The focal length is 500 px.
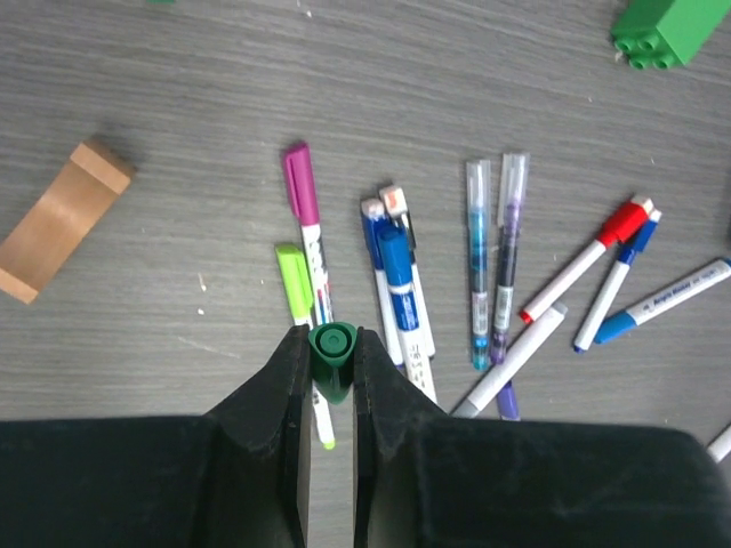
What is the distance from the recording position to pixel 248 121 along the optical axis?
240 mm

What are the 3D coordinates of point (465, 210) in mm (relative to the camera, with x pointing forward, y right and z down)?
(299, 59, -38)

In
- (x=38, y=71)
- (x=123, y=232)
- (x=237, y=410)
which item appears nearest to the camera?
(x=237, y=410)

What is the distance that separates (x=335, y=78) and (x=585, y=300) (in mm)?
234

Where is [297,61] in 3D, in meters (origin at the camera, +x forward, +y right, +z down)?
(0.238, -0.033, -0.103)

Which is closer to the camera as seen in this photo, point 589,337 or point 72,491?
point 72,491

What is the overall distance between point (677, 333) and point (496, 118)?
251 millimetres

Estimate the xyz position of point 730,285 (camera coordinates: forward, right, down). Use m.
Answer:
(0.403, 0.288, 0.009)

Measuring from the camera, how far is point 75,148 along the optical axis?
199mm

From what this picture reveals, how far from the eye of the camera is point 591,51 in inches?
11.35

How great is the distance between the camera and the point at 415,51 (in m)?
0.255

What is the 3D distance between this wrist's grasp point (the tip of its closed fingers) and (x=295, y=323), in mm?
140

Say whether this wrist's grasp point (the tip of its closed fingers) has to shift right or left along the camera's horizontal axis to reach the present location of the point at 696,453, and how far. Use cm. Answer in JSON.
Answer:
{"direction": "right", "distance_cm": 3.3}

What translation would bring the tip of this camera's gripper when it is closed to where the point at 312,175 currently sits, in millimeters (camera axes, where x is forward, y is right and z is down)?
(103, -17, -69)

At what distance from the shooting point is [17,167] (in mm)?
214

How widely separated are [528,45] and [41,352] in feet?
1.011

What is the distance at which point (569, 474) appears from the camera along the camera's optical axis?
0.032 meters

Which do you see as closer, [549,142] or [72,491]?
[72,491]

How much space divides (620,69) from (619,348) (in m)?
0.205

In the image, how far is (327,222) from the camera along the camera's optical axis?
0.273m

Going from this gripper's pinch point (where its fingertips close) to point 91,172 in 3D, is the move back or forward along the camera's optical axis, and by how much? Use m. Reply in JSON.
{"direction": "forward", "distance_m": 0.055}

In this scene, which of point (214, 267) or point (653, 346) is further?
point (653, 346)

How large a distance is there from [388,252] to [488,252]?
0.083 meters

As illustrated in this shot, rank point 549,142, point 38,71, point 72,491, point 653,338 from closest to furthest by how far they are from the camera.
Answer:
point 72,491
point 38,71
point 549,142
point 653,338

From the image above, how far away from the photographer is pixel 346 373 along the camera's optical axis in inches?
5.08

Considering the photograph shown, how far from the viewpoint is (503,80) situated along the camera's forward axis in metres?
0.277

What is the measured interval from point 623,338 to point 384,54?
281 millimetres
